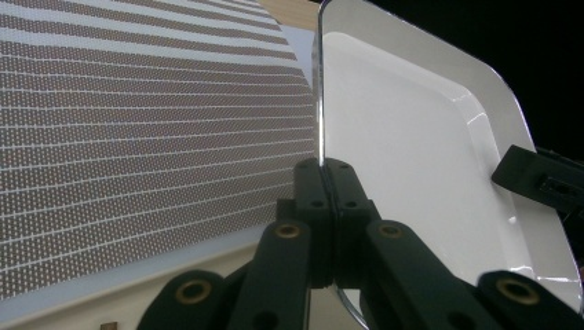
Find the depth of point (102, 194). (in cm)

The depth is 16.7 centimeters.

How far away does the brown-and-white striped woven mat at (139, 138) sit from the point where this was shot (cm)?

Depth: 19.5 centimeters.

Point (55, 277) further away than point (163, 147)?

no

